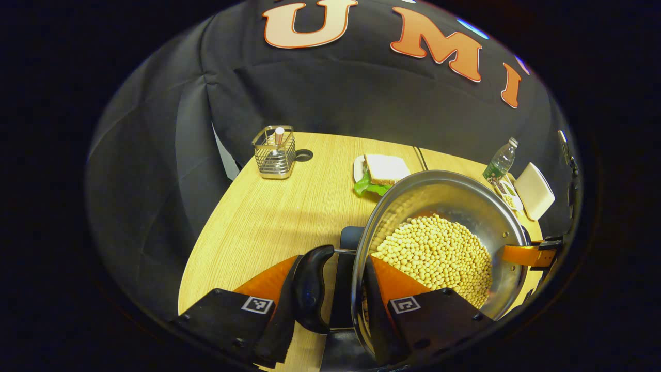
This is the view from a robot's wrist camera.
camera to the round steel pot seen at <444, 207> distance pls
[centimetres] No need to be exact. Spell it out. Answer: Nineteen centimetres
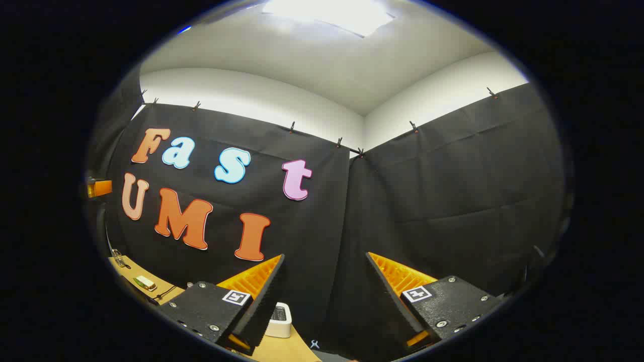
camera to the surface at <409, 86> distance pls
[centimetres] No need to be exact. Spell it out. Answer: One hundred thirty-five centimetres
